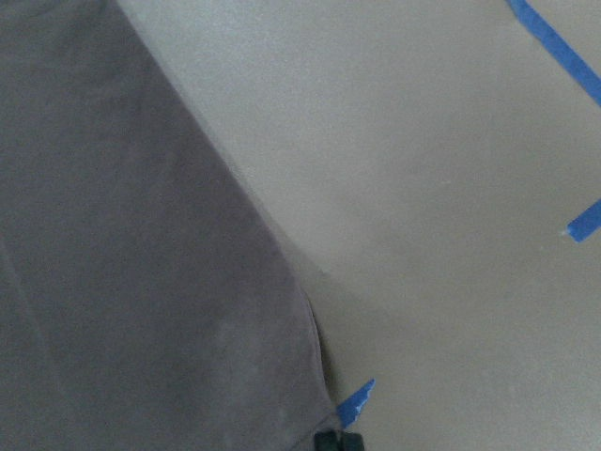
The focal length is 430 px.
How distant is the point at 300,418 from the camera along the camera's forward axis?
20.1cm

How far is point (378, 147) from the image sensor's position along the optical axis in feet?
0.727

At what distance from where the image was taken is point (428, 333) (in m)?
0.206

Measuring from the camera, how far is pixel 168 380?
0.213 meters

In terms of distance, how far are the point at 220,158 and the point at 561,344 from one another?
18.8 centimetres

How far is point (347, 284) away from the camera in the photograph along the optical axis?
213 millimetres

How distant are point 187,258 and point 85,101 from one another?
10.7 cm

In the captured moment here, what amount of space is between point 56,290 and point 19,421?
66 mm

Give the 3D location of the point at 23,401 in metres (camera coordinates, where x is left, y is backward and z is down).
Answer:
(0.140, -0.217, 0.089)

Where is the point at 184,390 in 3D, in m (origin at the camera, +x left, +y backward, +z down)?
(0.057, -0.212, 0.081)

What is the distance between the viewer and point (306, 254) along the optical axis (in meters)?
0.217

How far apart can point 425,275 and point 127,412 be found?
16.0 cm

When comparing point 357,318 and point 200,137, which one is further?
point 200,137

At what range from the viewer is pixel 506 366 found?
0.201 meters

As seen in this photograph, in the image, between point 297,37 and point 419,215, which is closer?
point 419,215

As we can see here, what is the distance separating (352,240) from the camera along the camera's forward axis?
21.6cm

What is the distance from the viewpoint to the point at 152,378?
214mm

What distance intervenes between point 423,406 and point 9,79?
11.01 inches

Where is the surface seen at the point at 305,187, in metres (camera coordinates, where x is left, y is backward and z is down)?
(-0.002, -0.222, -0.019)

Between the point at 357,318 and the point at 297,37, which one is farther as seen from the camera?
the point at 297,37

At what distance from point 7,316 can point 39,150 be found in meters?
0.089
